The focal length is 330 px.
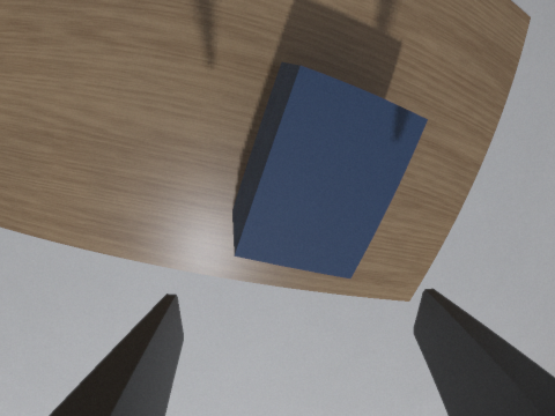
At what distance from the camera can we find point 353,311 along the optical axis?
0.217 metres

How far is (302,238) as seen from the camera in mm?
134

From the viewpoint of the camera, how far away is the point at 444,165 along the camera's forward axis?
0.175m

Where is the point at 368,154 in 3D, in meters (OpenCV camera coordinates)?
(0.034, -0.020, 0.121)

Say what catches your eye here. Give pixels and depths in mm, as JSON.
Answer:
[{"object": "block", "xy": [320, 173], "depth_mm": 122}]

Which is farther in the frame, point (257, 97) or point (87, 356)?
point (87, 356)

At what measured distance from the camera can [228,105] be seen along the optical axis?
14.5 centimetres

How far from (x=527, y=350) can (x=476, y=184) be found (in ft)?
1.009

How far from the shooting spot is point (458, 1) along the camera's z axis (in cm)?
13.3

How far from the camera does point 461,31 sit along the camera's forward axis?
0.140 metres

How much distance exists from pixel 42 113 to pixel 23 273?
0.109 meters

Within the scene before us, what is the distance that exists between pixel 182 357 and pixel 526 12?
0.326 meters

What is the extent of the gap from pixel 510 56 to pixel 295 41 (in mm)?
131

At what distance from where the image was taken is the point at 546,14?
0.455ft

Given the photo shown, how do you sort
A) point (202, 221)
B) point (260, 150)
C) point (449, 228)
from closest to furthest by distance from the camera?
point (260, 150) < point (202, 221) < point (449, 228)

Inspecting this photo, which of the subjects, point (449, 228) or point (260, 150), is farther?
point (449, 228)

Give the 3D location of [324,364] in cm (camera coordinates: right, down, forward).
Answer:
(3.8, 12.3, 24.2)

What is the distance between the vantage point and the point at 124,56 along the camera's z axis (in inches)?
4.98
